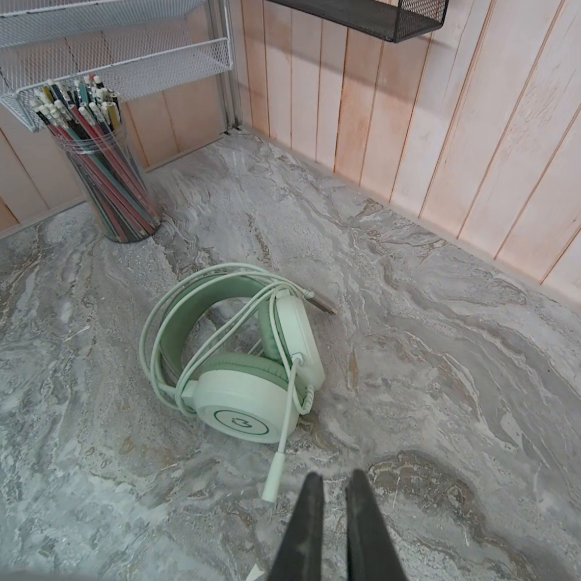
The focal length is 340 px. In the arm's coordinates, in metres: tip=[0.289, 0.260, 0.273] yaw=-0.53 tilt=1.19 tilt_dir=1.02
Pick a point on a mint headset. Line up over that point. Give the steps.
Mint headset: pixel (247, 393)
Where the gripper would land: (313, 575)
Error right in the image ~ -0.060 m
Error up in the image ~ 0.106 m
Image right, in the arm's axes = (cos(yaw), sin(yaw)) = (cos(-0.53), sin(-0.53)) = (0.863, -0.506)
Image up, in the arm's axes = (-sin(yaw), cos(yaw)) = (0.506, 0.863)
Move = error right * image right + error up * image up = -0.060 * (0.863, -0.506) + 0.106 * (0.506, 0.863) = (0.002, 0.122) m
New position = tip + move = (0.289, 0.260) + (0.002, 0.122) = (0.291, 0.382) m
Distance to move = sqrt(0.002**2 + 0.122**2) = 0.122 m
Already lined up (within 0.02 m)? 0.122 >= 0.02, so no
